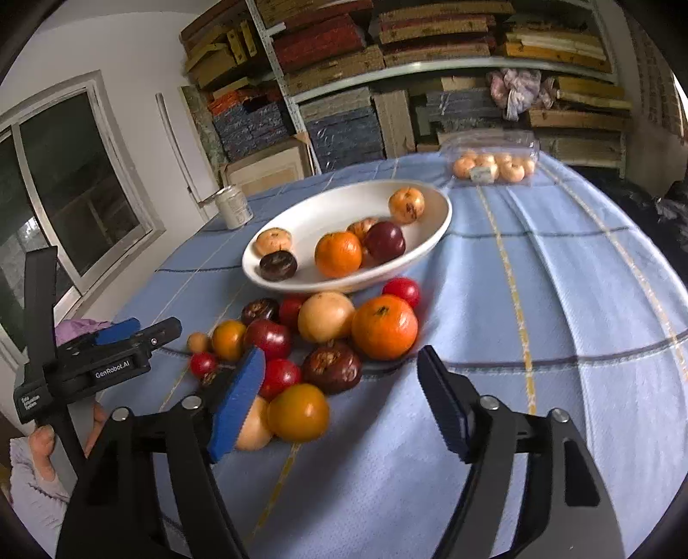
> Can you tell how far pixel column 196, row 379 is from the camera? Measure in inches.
9 in
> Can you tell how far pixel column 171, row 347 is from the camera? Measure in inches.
11 in
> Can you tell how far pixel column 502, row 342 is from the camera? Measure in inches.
6 in
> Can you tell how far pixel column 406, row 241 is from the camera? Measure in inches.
11 in
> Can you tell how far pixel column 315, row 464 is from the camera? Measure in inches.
5 in
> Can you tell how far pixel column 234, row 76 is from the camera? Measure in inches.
49 in
